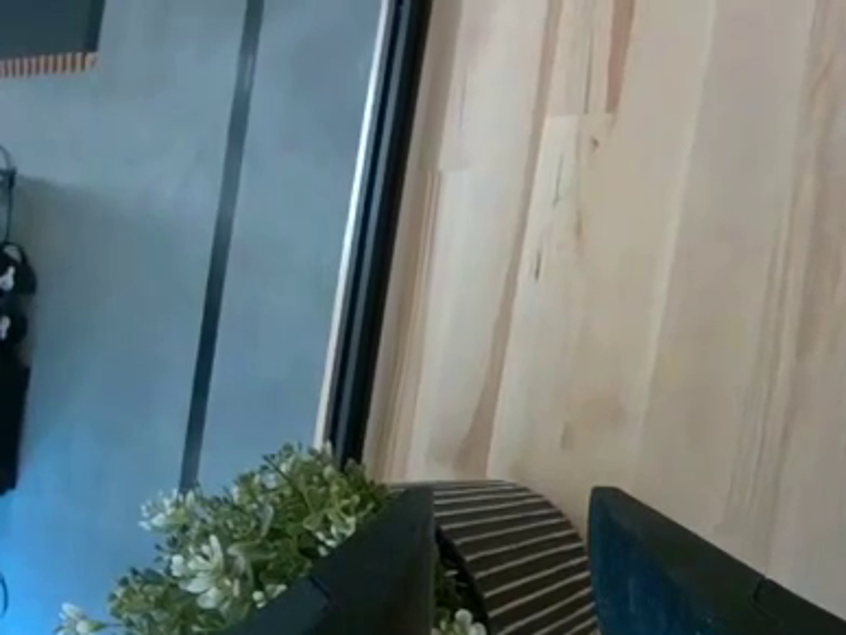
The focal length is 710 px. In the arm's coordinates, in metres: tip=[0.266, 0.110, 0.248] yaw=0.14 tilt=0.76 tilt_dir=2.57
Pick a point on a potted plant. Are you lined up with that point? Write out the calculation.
Potted plant: at (245, 537)
Going straight down, the gripper lands at: (814, 492)
Gap right in the image ≈ -0.144 m
Gap up in the image ≈ -0.013 m
Image right, in the arm's axes = (cos(yaw), sin(yaw)) = (cos(0.14), sin(0.14)) = (0.990, 0.140)
Image up, in the arm's axes = (-sin(yaw), cos(yaw)) = (-0.140, 0.990)
Move = gap right · image right + gap up · image up = -0.144 · (0.990, 0.140) + (-0.013) · (-0.140, 0.990) = (-0.141, -0.033) m
Goal = tip + move = (0.266, 0.110) + (-0.141, -0.033) = (0.125, 0.077) m
Distance to move = √((-0.141)² + (-0.033)²) = 0.145 m
Lined up (within 0.02 m)? 0.145 ≥ 0.02, so no
